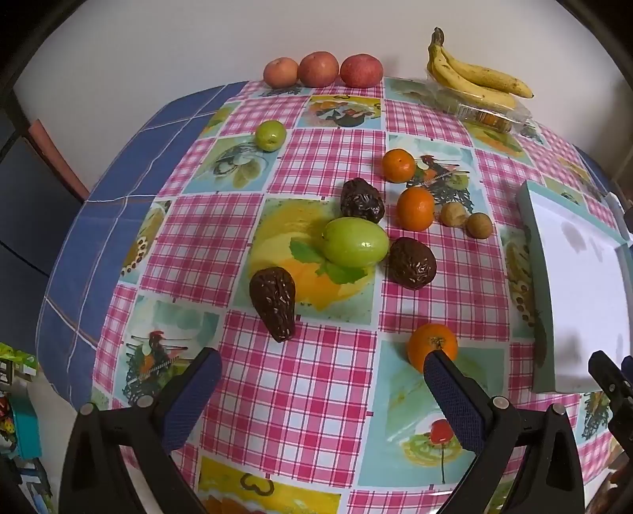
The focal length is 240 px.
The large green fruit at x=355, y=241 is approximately 2 in in width.
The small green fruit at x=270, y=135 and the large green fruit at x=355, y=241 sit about 7 in from each other.
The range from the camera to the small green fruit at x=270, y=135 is 10 in.
